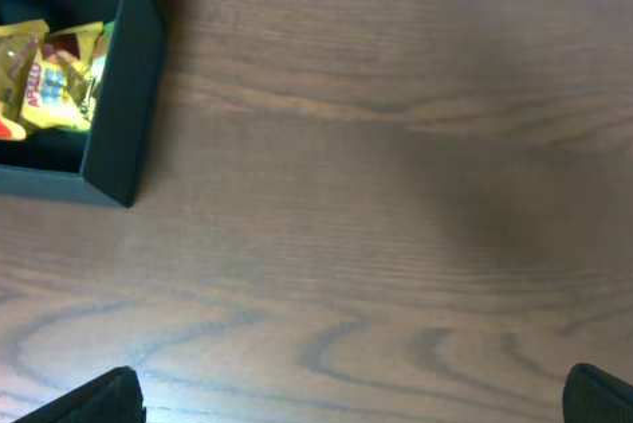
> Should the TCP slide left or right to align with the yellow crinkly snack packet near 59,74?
Going by the photo, left.
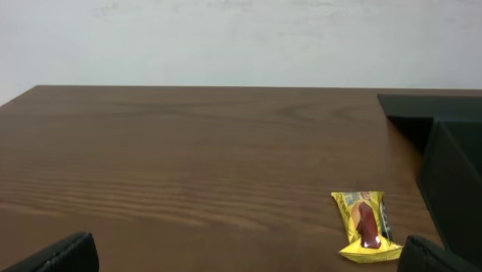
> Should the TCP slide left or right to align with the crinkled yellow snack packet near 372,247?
Going by the photo, right.
